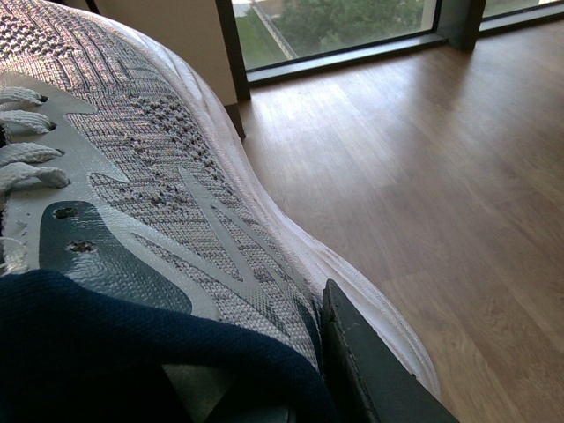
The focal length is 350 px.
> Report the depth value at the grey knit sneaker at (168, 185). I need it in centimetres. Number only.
9.5
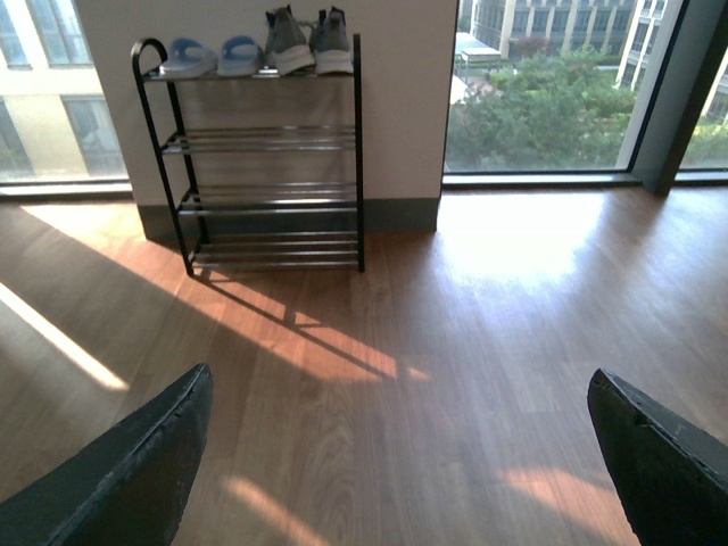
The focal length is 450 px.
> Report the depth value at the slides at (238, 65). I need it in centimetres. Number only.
106.4
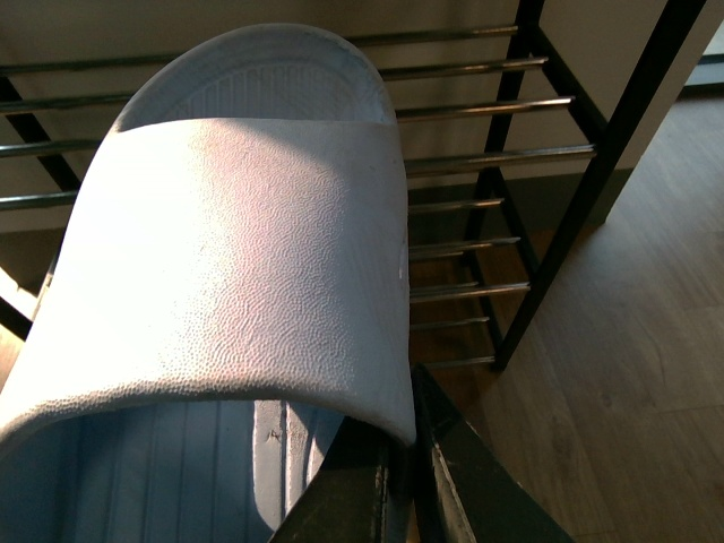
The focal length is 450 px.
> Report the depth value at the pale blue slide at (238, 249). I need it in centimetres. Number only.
7.6
